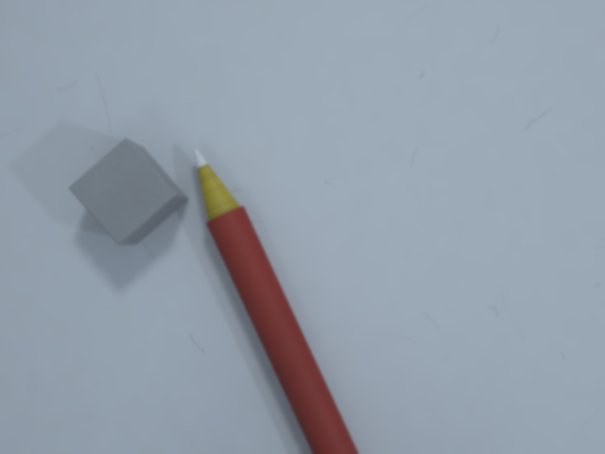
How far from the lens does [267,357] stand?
0.21 metres

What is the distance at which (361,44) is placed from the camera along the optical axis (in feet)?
0.73

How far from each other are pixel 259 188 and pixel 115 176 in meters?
0.05

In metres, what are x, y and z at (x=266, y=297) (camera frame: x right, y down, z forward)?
(-0.012, 0.022, 0.208)

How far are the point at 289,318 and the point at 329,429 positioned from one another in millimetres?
37

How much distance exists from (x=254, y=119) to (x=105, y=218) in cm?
6.0

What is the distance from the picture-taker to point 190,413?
22.1 cm

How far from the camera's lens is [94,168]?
0.20 m

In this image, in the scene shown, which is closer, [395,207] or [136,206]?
[136,206]

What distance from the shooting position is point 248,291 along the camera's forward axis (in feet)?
0.69

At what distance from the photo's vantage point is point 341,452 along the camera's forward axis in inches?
8.18

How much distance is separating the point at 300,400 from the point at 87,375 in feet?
0.24

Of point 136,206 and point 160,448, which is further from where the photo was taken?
point 160,448

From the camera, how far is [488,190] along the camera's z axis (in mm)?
222

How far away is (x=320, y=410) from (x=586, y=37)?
15.4 cm

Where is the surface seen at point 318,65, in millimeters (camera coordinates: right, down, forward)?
(5, -55, 223)

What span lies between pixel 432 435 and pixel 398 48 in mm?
132

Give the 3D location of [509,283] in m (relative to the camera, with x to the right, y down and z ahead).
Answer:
(0.070, 0.019, 0.222)

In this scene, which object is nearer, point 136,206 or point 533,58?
point 136,206

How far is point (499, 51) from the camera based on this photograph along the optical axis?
0.732 feet

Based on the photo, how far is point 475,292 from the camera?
0.22 metres
